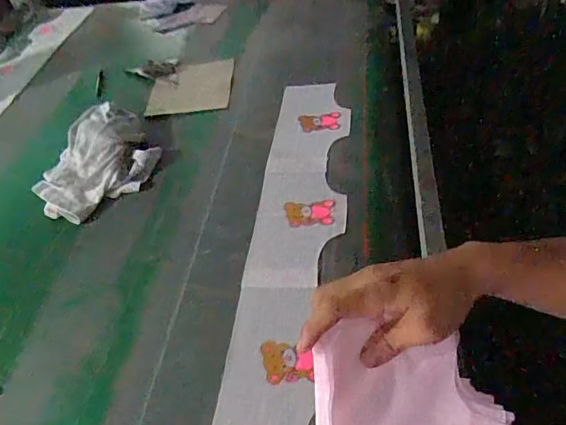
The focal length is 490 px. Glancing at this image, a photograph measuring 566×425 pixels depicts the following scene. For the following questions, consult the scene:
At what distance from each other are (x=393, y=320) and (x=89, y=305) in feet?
1.816

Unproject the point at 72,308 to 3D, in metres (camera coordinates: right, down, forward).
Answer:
(-0.331, 0.151, 0.773)

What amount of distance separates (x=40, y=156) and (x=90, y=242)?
475 millimetres

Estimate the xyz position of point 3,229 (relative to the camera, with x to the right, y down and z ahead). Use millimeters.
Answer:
(-503, 31, 886)

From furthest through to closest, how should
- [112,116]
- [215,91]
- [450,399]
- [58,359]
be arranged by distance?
[215,91] > [112,116] > [58,359] > [450,399]

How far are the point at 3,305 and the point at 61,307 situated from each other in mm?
96

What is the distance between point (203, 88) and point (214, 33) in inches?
11.18

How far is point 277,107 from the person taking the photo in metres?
1.102

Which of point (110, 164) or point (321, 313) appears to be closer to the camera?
point (321, 313)

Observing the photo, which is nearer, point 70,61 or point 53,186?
point 53,186

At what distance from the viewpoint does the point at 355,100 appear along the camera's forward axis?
985mm

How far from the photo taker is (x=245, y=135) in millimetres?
1040

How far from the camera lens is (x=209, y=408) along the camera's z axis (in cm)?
62.2

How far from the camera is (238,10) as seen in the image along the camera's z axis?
1391 millimetres

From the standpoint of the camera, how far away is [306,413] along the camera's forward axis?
600 millimetres

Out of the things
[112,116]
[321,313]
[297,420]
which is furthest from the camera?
[112,116]

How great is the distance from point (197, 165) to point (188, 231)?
181 millimetres

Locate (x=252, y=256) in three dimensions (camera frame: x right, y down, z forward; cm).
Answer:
(-4.8, 6.8, 76.1)

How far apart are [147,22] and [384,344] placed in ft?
4.289

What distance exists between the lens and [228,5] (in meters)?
1.386

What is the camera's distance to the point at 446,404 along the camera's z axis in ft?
1.379

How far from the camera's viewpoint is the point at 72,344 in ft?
2.364

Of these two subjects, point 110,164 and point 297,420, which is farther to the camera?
point 110,164
